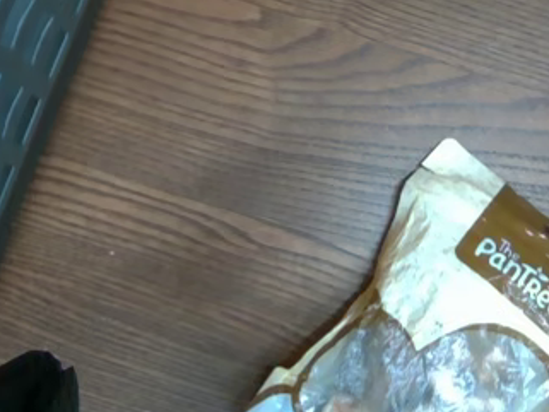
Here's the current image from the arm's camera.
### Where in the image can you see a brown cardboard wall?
Can't see any brown cardboard wall.

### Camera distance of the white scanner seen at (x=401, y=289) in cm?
White scanner not visible.

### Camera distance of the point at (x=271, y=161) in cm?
32.8 cm.

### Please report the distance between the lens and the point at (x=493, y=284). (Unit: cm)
27.9 cm.

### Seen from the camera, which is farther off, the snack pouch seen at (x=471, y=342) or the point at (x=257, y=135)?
The point at (x=257, y=135).

